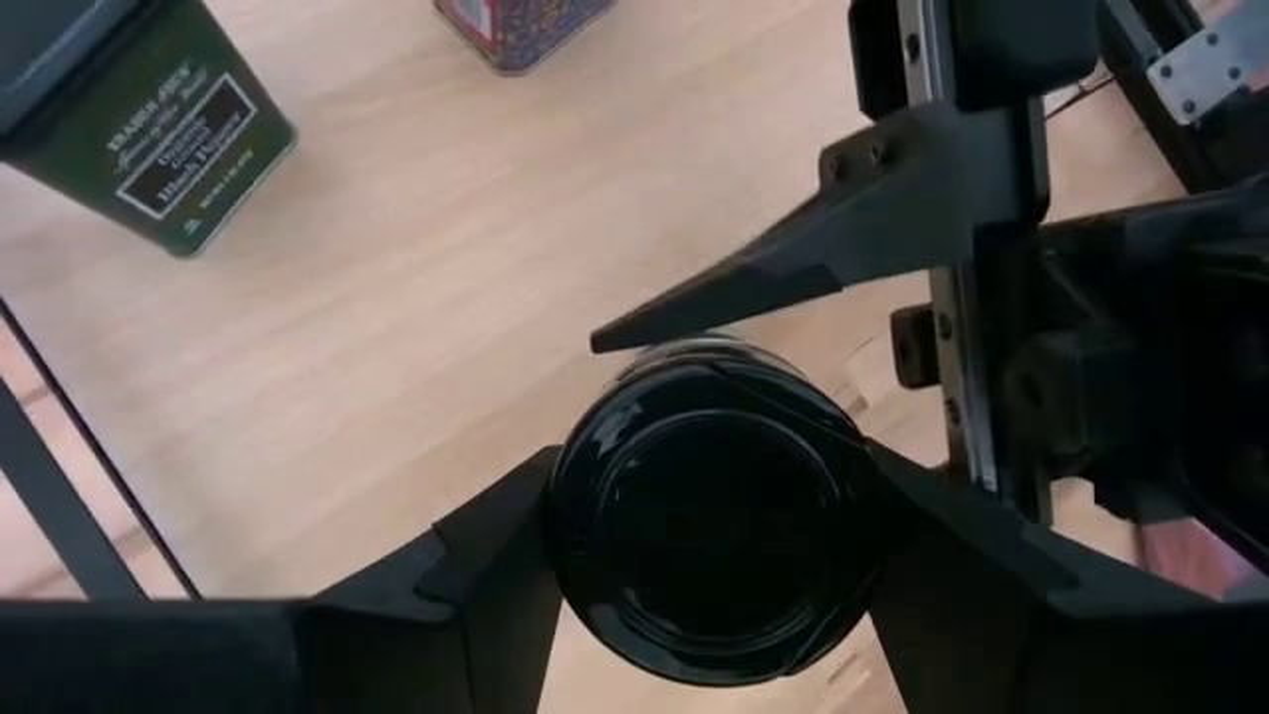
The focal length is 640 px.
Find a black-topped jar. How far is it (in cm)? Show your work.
Position in the image: (716, 552)
Endpoints: (591, 408), (844, 635)
Apparent size = √((844 - 591)² + (635 - 408)²) = 340 px
Real size ≈ 4.3 cm
Depth = focal length × real size / apparent size = 640 × 4.3 / 340 = 8.1 cm
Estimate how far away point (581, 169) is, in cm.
23.9
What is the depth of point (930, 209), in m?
0.119
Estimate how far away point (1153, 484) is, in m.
0.122
